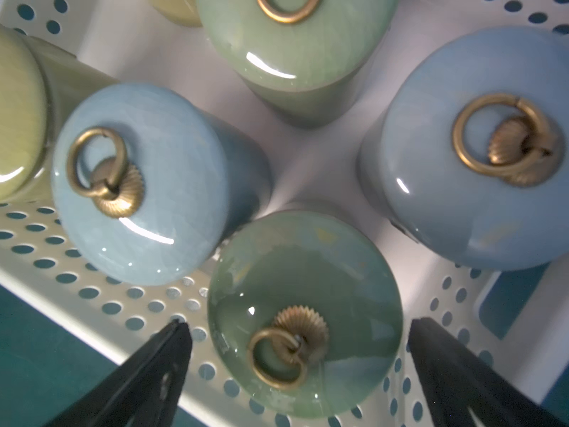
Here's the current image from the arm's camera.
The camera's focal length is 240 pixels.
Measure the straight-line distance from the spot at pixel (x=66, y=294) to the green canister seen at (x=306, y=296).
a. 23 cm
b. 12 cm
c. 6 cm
b
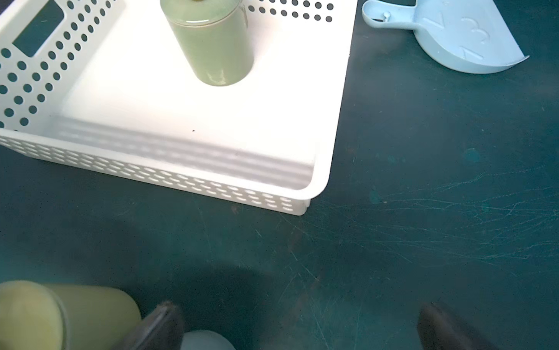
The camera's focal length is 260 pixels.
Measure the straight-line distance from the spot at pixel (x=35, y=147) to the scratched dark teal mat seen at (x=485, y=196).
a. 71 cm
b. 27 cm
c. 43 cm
c
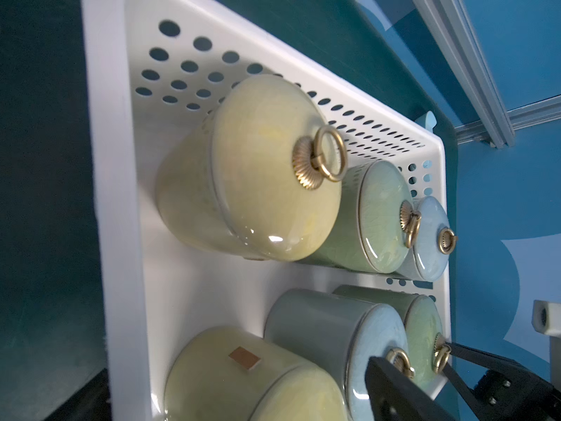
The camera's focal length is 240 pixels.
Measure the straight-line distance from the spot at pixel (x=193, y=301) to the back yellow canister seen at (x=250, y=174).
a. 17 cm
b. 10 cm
b
